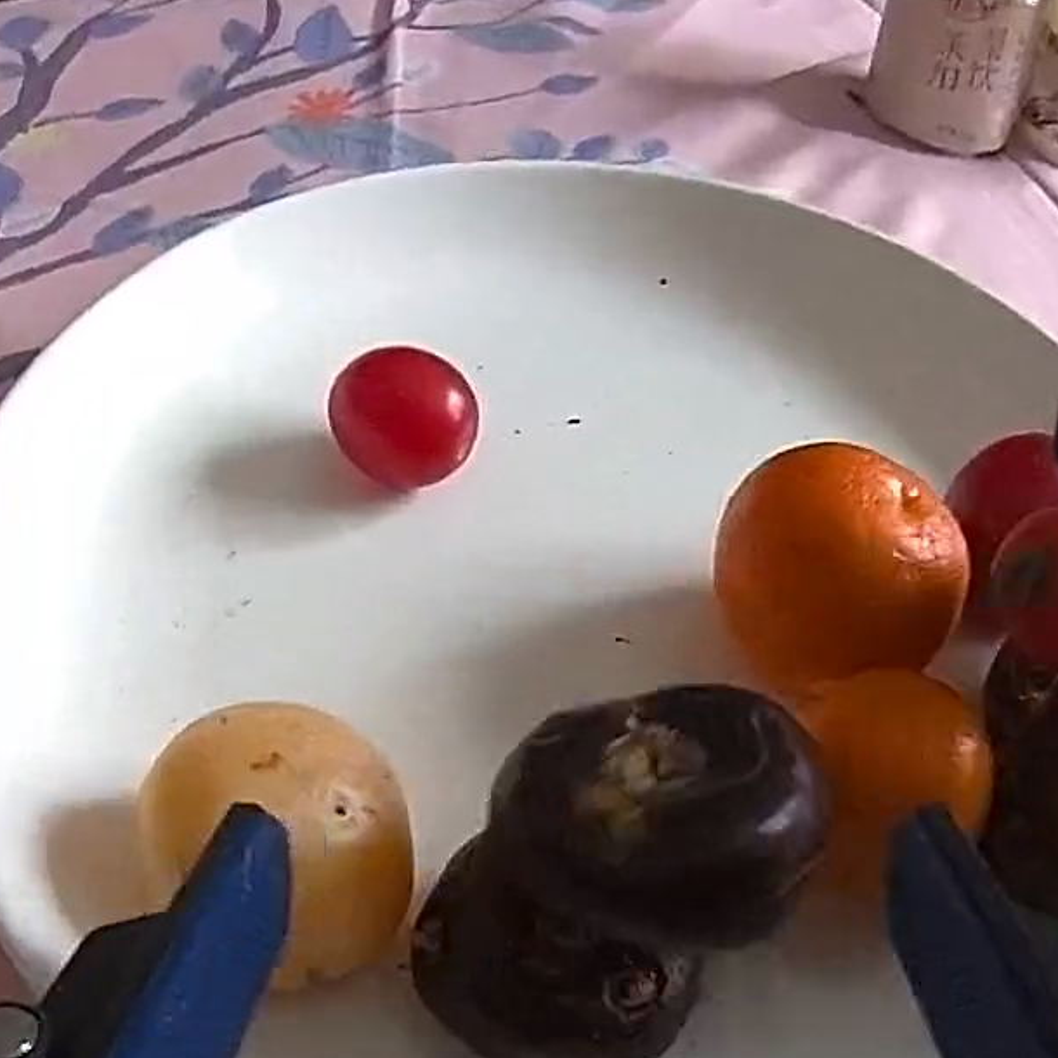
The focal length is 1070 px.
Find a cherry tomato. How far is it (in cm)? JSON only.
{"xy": [404, 417], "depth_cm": 20.7}
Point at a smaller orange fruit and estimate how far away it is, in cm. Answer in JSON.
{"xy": [907, 760], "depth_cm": 15.5}
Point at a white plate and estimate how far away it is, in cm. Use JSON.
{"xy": [188, 526], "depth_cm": 20.6}
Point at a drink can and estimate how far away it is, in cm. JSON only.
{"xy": [954, 32], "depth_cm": 35.7}
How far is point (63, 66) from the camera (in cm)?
36.7
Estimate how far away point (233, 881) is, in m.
0.10
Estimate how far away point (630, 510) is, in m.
0.23
